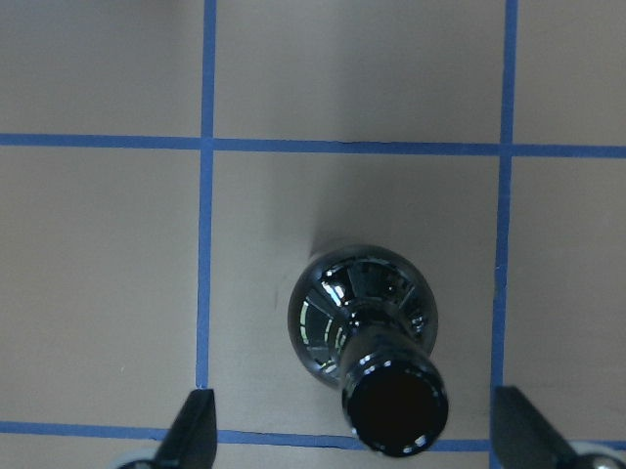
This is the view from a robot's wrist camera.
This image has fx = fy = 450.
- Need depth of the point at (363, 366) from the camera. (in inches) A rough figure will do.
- 5 in
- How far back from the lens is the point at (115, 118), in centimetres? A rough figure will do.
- 37 cm
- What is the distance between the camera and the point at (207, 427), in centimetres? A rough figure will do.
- 14 cm
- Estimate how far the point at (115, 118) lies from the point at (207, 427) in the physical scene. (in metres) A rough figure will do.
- 0.30 m
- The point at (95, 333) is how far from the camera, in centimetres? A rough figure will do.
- 37 cm
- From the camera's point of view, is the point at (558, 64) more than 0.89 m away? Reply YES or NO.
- NO
